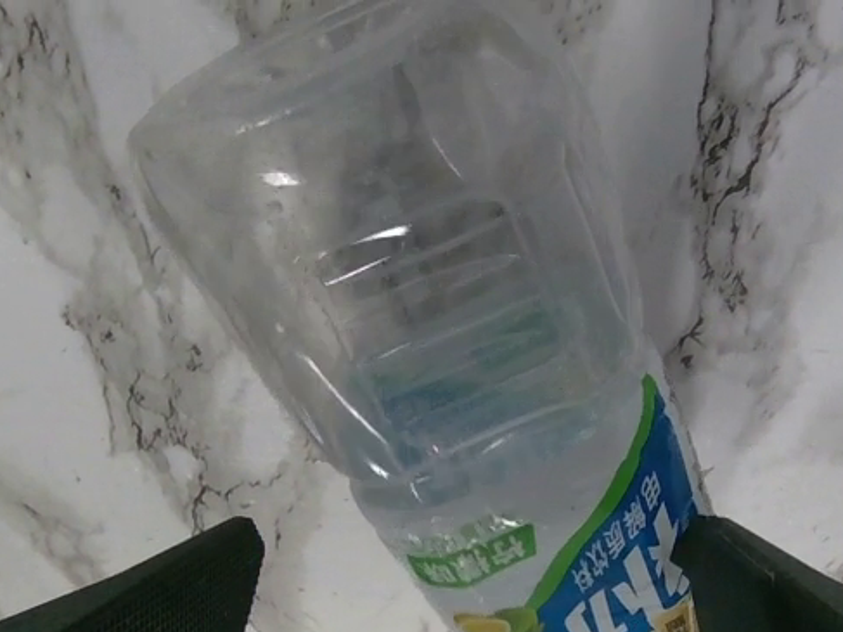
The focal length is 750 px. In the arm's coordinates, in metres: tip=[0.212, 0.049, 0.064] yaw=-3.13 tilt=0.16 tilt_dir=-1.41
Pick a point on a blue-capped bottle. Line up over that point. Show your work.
Blue-capped bottle: pixel (369, 160)
Going straight down, the gripper lands at: (465, 518)
Offset right in the image: about -0.016 m
Offset up in the image: about 0.062 m
Image right, in the arm's axes = (cos(yaw), sin(yaw)) = (cos(-3.13), sin(-3.13)) = (-1.000, -0.012)
Image up, in the arm's axes = (-sin(yaw), cos(yaw)) = (0.012, -1.000)
Move = offset right * image right + offset up * image up = -0.016 * (-1.000, -0.012) + 0.062 * (0.012, -1.000) = (0.017, -0.062) m
New position = tip + move = (0.212, 0.049) + (0.017, -0.062) = (0.229, -0.013) m
Length of the move = sqrt(0.017^2 + (-0.062)^2) = 0.064 m
Already lined up (within 0.02 m)? 0.064 >= 0.02, so no
